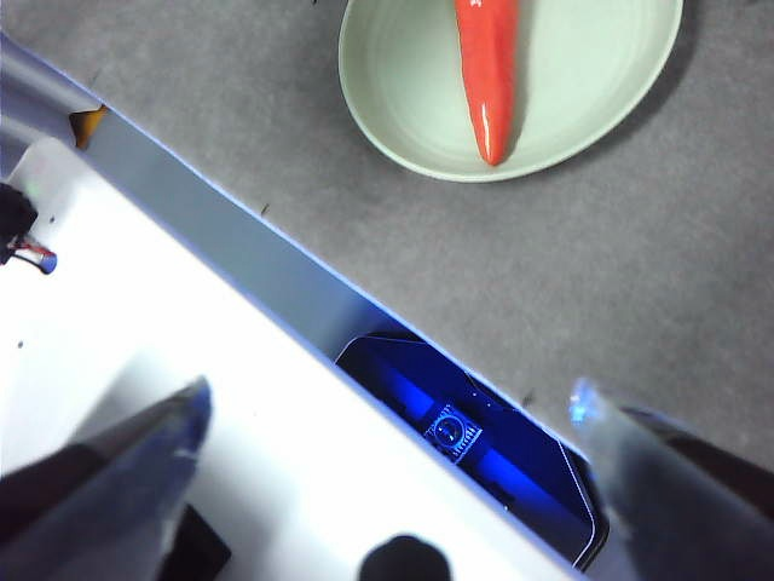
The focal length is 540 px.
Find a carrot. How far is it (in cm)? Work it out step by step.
Pixel: (489, 72)
Edges: (465, 82), (514, 82)
Apparent size = 514 - 465 = 49 px
True size ≈ 2.8 cm
Depth = focal length · true size / apparent size = 540 · 2.8 / 49 = 30.9 cm
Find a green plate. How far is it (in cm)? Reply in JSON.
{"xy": [400, 84], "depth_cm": 35.8}
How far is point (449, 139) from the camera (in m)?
0.336
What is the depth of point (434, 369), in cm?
93.3
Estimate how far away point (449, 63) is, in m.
0.348
